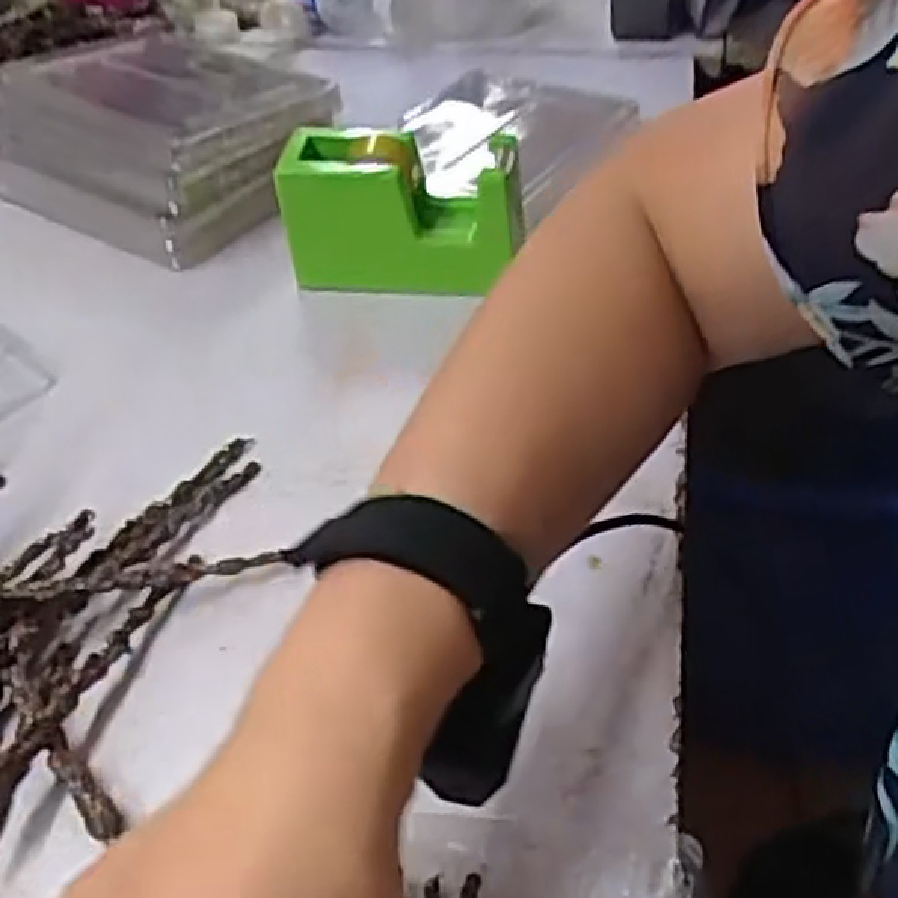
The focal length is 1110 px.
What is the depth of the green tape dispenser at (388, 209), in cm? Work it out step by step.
Edge pixels: (278, 207), (524, 217)
Physical span ~ 14.0 cm
Apparent span = sqrt((524 - 278)**2 + (217 - 207)**2) = 246 px
Depth = focal length * physical span / apparent span = 1110 * 14.0 / 246 = 63.2 cm
